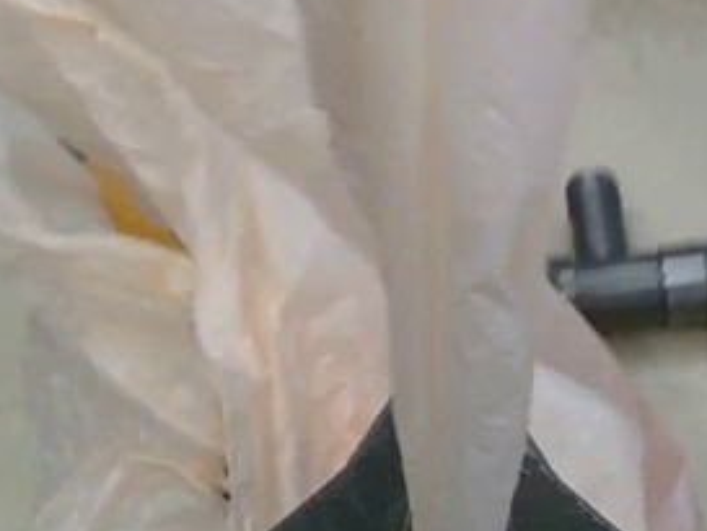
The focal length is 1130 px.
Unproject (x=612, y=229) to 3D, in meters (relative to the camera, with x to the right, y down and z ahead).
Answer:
(0.091, -0.013, 0.388)

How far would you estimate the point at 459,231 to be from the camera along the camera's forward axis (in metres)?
0.081

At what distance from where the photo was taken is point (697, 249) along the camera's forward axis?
0.367m

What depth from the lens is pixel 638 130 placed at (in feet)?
1.427

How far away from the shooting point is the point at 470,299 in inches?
3.25

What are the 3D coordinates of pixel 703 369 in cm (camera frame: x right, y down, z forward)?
(11.7, 3.5, 36.7)

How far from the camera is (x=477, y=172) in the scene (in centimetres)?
7.9

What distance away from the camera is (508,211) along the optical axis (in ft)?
0.263

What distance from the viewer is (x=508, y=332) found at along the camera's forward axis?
0.275 ft

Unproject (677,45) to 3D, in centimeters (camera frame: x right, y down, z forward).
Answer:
(13.6, -9.2, 45.7)

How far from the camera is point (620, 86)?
17.75 inches

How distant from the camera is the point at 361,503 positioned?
0.099 meters

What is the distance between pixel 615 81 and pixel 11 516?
0.919 feet
